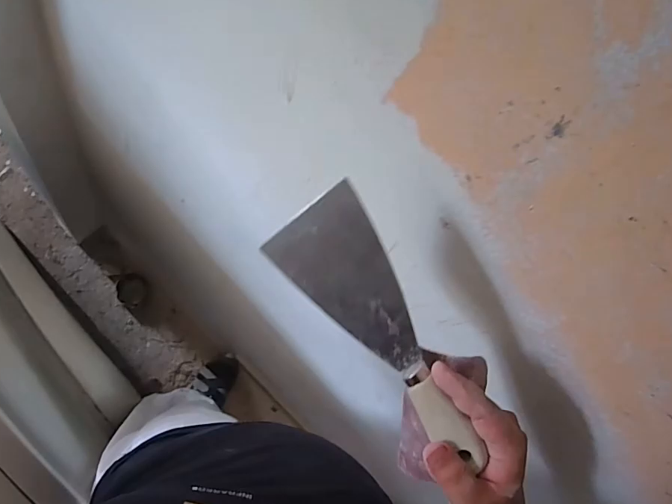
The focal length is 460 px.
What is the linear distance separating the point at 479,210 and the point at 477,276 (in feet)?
0.211

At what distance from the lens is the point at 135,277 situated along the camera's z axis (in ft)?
5.066

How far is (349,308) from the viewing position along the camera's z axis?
28.5cm

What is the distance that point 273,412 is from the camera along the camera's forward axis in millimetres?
1360

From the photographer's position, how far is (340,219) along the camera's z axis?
27.3 centimetres

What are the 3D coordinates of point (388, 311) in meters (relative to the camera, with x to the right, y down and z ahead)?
(0.032, 0.036, 0.278)

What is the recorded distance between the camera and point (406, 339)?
28.1 centimetres

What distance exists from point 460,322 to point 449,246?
9.5cm

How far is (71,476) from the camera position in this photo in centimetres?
48.5

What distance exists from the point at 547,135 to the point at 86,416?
2.356 ft

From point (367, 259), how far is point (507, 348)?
6.76 inches

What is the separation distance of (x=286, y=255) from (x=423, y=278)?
0.151 m

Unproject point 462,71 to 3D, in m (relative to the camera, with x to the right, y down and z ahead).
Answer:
(0.070, -0.095, 0.227)

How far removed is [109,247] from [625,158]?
1676mm

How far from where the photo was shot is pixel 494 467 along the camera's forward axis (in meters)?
0.271

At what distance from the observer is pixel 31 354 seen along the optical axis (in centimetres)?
58.2

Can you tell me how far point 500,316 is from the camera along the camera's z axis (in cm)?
34.6

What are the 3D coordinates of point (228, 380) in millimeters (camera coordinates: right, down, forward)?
(-315, 382, 1311)
